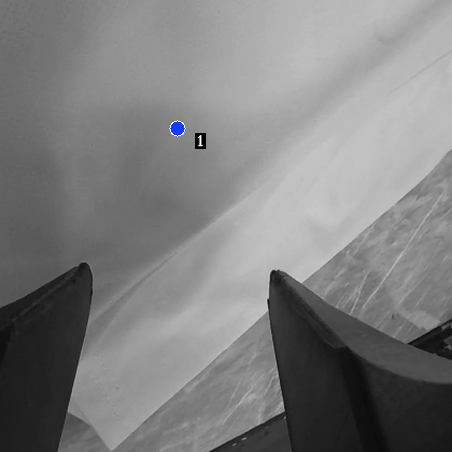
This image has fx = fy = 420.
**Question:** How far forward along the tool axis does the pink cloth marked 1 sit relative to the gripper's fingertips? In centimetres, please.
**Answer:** 5.1 centimeters

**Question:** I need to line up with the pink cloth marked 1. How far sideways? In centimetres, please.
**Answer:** 0.2 centimeters to the left

